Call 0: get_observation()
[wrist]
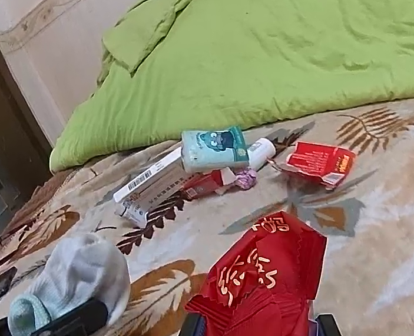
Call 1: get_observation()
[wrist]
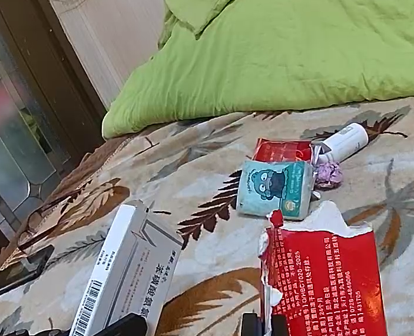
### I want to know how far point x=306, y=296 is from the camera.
Roughly 11.8 cm.

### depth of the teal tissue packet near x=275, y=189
Around 33.3 cm.

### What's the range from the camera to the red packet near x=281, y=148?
Estimated at 36.0 cm.

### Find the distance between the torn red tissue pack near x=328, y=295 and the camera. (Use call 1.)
11.7 cm or so.

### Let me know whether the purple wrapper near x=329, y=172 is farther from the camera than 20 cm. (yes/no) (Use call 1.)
Yes

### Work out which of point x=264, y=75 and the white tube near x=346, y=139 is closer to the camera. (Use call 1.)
The white tube near x=346, y=139, by the look of it.

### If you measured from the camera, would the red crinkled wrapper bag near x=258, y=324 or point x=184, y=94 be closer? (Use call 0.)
The red crinkled wrapper bag near x=258, y=324.

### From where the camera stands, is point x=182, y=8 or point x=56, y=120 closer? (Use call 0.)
It looks like point x=182, y=8 is nearer.

